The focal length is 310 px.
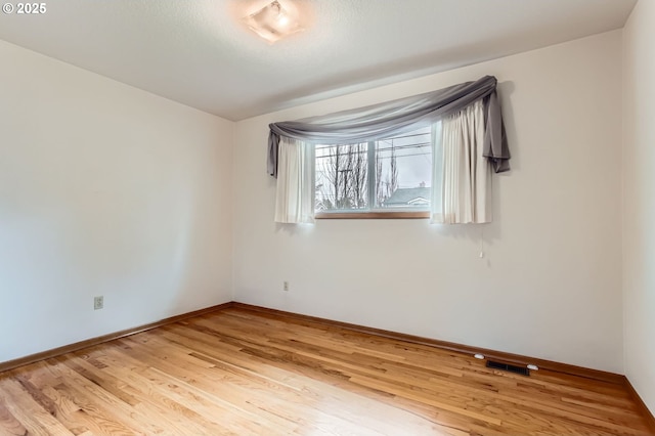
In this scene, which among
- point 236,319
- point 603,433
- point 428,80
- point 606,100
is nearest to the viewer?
point 603,433

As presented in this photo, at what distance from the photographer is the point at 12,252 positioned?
2.32 meters

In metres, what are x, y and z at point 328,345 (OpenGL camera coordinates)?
(0.00, -1.12, -2.76)

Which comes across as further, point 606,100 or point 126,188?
point 126,188

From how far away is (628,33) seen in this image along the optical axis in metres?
2.01

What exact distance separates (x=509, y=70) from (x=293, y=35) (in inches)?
67.0

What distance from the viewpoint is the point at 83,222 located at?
2.71 m

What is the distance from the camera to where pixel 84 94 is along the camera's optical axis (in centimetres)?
272

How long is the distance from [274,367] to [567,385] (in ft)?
6.52

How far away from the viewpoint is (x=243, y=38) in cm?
224

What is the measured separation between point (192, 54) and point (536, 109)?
2682 millimetres

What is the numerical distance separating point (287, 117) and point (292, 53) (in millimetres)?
1226

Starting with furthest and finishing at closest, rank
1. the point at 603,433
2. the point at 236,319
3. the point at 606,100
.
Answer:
the point at 236,319
the point at 606,100
the point at 603,433

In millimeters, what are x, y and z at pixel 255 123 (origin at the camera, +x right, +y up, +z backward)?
(-911, 1195, -3953)

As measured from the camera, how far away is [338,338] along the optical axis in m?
2.94

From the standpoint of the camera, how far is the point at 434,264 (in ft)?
8.98

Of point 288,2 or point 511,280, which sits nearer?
point 288,2

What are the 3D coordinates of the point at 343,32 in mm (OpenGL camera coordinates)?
(110, 1292, -2178)

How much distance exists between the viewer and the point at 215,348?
268cm

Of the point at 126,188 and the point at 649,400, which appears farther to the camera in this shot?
the point at 126,188

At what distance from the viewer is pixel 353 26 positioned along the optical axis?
2.11 m

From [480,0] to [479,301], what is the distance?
83.3 inches

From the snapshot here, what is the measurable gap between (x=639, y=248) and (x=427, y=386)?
1.51 metres
